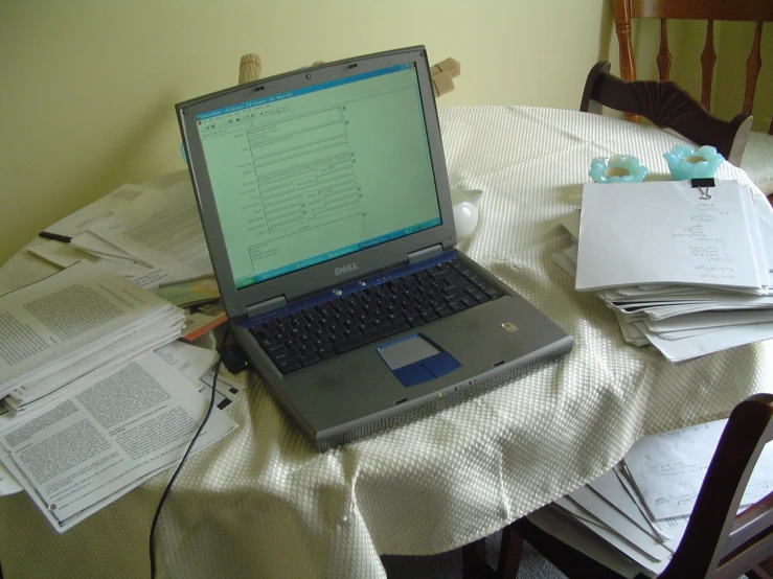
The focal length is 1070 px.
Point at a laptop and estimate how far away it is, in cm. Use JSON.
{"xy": [351, 247], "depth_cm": 127.7}
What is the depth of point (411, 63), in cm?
125.9
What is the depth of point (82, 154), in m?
1.875
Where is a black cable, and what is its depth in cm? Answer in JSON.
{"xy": [185, 457], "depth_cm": 108.7}
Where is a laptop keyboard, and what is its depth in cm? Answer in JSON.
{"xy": [371, 314], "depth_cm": 122.2}
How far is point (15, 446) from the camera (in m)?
1.109
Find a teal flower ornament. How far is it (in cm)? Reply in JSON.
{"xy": [692, 162], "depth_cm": 146.3}
